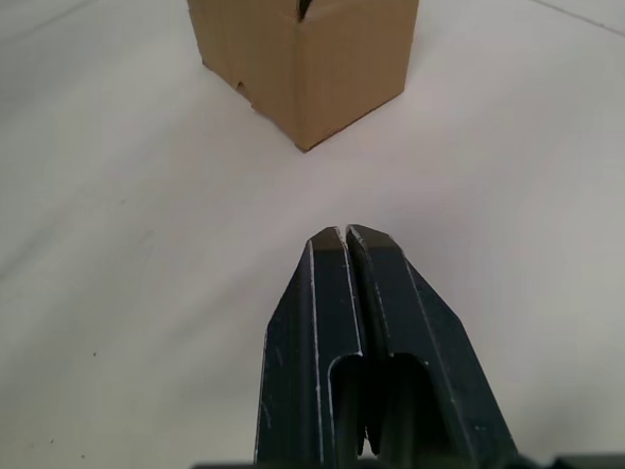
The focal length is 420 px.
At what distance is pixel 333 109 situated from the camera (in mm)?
186

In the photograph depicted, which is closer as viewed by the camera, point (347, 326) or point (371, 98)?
point (347, 326)

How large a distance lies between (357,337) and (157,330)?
110mm

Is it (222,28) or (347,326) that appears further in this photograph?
(222,28)

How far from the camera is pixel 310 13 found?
145mm

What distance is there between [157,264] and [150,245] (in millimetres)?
11

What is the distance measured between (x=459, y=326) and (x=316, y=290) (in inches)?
0.92

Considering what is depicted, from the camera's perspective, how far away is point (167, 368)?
143 millimetres

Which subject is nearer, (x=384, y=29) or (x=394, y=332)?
(x=394, y=332)

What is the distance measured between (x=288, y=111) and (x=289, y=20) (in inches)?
1.74

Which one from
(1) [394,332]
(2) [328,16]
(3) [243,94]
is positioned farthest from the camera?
(3) [243,94]

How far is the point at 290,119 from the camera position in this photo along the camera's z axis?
18.7 cm

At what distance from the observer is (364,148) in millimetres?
194

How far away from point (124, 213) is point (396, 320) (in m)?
0.153

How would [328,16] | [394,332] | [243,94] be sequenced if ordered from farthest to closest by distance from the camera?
[243,94] > [328,16] > [394,332]

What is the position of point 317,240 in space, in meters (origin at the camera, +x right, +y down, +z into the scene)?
(0.001, 0.001, 0.085)

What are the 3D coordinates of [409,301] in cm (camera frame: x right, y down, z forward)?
(1.5, 1.1, 6.7)

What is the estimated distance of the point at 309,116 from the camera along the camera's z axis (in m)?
0.179

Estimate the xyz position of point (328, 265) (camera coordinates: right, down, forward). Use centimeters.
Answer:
(0.3, 0.6, 7.5)

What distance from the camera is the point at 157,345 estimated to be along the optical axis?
147mm

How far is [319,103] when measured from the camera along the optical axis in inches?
7.02

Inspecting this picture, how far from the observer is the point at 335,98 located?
182mm

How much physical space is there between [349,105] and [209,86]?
0.082 meters
